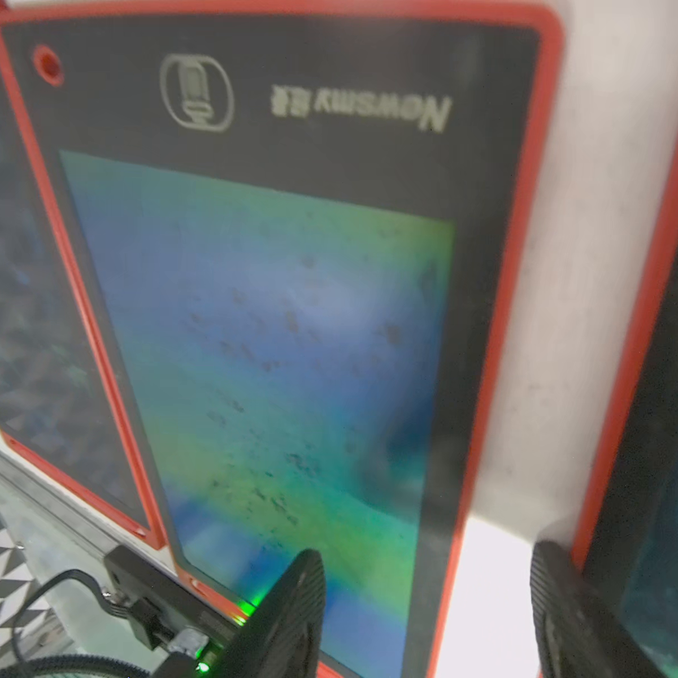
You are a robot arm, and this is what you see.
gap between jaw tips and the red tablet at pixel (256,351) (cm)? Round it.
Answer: Approximately 6 cm.
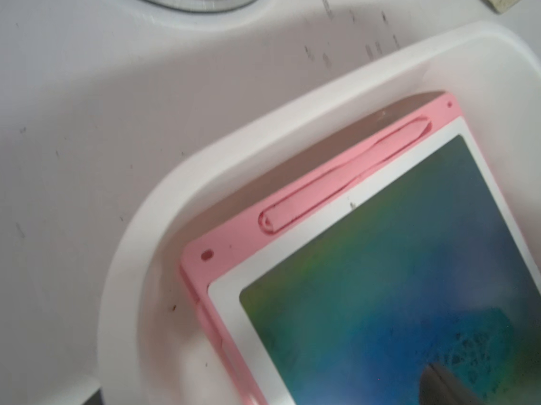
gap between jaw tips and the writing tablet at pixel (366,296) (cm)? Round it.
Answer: Approximately 7 cm.
